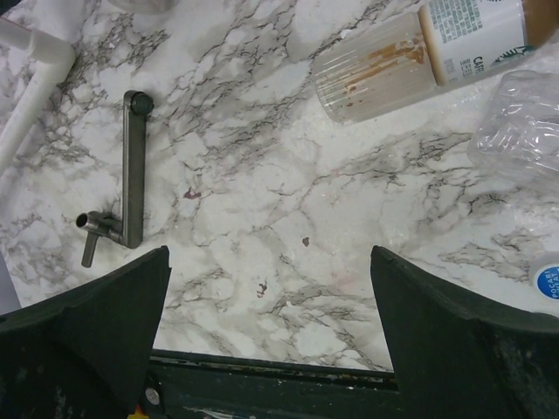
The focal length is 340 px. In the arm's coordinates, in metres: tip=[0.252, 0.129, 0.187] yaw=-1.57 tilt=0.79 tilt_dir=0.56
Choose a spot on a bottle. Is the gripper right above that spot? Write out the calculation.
Bottle: pixel (428, 52)
Where the gripper would land: (372, 194)
Offset right in the picture ~ 0.045 m
Offset up in the picture ~ 0.100 m
Picture right, in the arm's axes = (cos(yaw), sin(yaw)) = (cos(-1.57), sin(-1.57)) = (0.001, -1.000)
Picture up, in the arm's axes = (-sin(yaw), cos(yaw)) = (1.000, 0.001)
Move = offset right * picture right + offset up * picture up = 0.045 * (0.001, -1.000) + 0.100 * (1.000, 0.001) = (0.100, -0.045) m
Goal = tip + move = (0.252, 0.129) + (0.100, -0.045) = (0.352, 0.084) m
Length of the move = sqrt(0.100**2 + (-0.045)**2) = 0.110 m
Lined up (within 0.02 m)? 0.110 >= 0.02, so no
